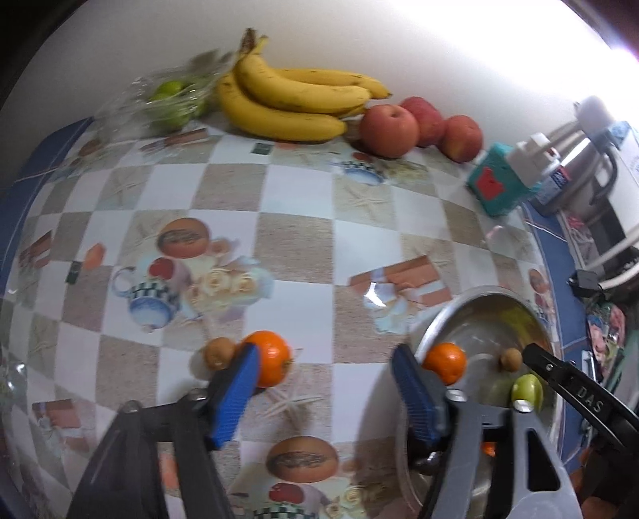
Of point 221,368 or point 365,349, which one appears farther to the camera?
point 365,349

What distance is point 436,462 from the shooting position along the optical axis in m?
0.14

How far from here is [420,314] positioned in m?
0.20

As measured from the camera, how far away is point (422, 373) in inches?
3.49

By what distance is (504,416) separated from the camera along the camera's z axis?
61mm

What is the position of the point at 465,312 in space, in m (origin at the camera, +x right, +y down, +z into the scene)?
(0.125, 0.027, 0.189)

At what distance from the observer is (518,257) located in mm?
266

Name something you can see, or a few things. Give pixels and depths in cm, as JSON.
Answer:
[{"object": "tangerine", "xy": [272, 363], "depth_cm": 13.6}]

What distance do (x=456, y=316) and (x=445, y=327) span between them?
16 millimetres

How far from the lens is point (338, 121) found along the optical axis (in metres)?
0.24

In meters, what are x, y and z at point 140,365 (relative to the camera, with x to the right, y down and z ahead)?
(-0.140, 0.065, 0.141)

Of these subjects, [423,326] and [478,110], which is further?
[478,110]

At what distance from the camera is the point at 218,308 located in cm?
17.1

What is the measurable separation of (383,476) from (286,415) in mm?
95

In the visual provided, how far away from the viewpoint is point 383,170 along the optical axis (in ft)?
0.85

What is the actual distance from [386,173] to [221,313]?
22.8 centimetres

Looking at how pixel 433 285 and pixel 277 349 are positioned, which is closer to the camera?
pixel 277 349

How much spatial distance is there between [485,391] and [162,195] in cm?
37.2
